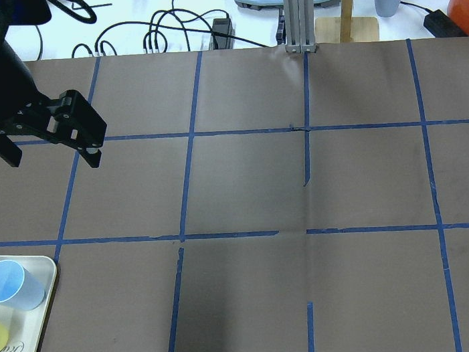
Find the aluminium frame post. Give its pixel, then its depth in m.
(299, 13), 0.968 m
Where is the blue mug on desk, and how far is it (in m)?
(385, 8), 1.191 m
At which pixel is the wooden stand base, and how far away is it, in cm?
(345, 28), 114.3 cm
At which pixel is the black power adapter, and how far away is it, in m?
(221, 37), 1.179 m
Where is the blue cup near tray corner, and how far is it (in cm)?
(6, 282), 83.3 cm
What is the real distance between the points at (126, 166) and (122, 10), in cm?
58.7
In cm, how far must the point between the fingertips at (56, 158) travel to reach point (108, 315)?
38.8
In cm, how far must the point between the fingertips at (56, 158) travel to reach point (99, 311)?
38.9
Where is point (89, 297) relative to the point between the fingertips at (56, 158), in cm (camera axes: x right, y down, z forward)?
-11.0, 19.7, 32.8
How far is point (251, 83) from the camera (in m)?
1.04
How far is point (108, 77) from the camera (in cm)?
107.7
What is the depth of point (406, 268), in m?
0.84
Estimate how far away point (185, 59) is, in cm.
108.8
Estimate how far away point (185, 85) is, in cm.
104.7
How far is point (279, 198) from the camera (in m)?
0.92
